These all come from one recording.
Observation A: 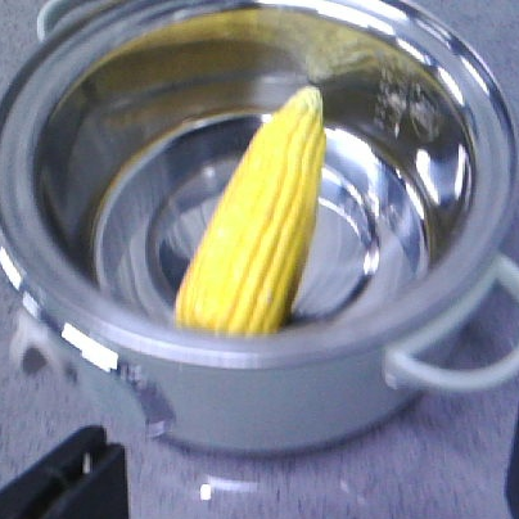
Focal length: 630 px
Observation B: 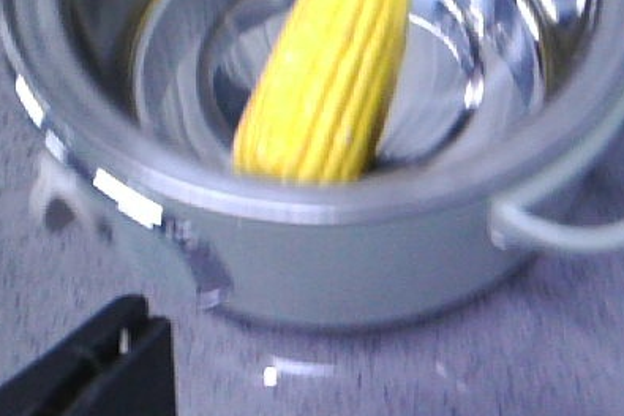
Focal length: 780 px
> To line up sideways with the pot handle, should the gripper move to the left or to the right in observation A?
Right
